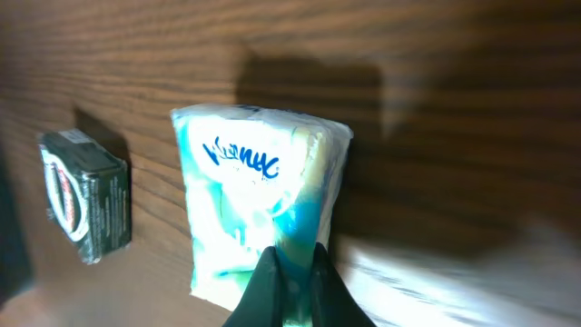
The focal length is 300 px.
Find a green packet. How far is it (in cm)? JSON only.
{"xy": [85, 173], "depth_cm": 15.6}
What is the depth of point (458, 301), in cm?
8.6
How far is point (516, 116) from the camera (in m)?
0.07
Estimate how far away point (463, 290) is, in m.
0.09
